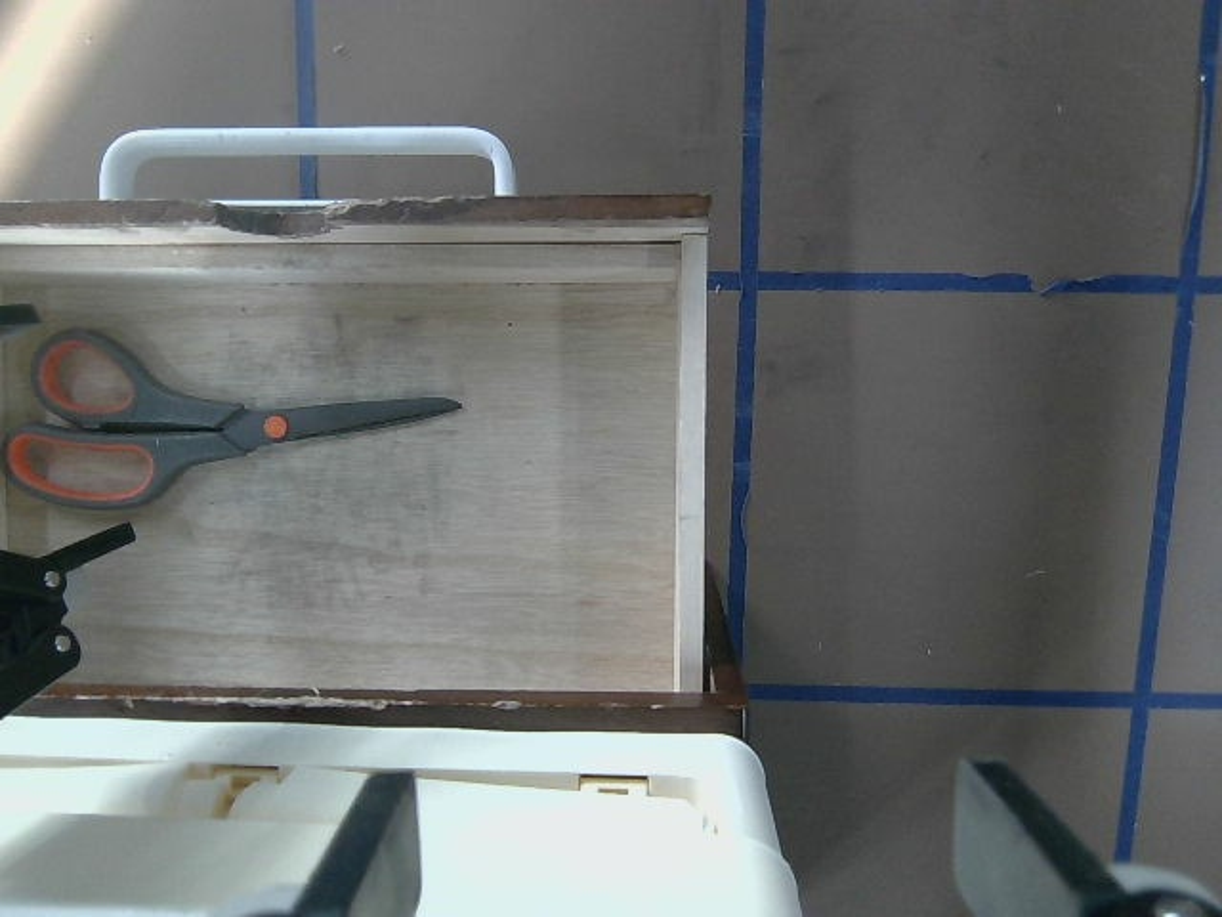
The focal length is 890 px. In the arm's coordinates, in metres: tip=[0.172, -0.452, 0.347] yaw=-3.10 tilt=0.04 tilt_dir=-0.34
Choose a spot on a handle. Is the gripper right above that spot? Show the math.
Handle: pixel (86, 469)
Going straight down, the gripper lands at: (665, 551)
Error right in the picture ~ -0.251 m
Error up in the picture ~ 0.040 m
Picture right, in the arm's axes = (cos(yaw), sin(yaw)) = (cos(-3.10), sin(-3.10)) = (-0.999, -0.042)
Picture up, in the arm's axes = (-sin(yaw), cos(yaw)) = (0.042, -0.999)
Move = error right * picture right + error up * picture up = -0.251 * (-0.999, -0.042) + 0.040 * (0.042, -0.999) = (0.252, -0.029) m
Goal = tip + move = (0.172, -0.452) + (0.252, -0.029) = (0.424, -0.481) m
Length of the move = sqrt(0.252**2 + (-0.029)**2) = 0.254 m
Lined up (within 0.02 m)? 0.254 >= 0.02, so no
